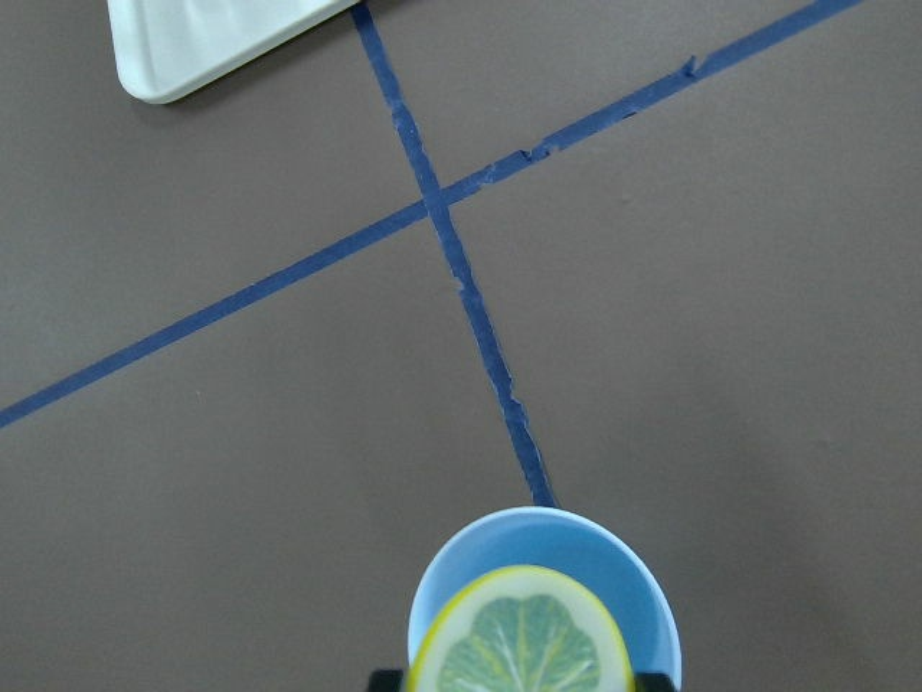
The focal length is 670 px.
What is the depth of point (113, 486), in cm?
35.1
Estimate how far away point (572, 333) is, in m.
0.29
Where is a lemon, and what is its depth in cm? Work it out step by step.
Pixel: (523, 630)
Endpoints: (430, 628), (618, 628)
Span in pixels = 618 − 430 = 188 px
True span ≈ 4.1 cm
Distance from the camera = focal length × true span / span in pixels = 670 × 4.1 / 188 = 14.6 cm
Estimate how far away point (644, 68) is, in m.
0.31
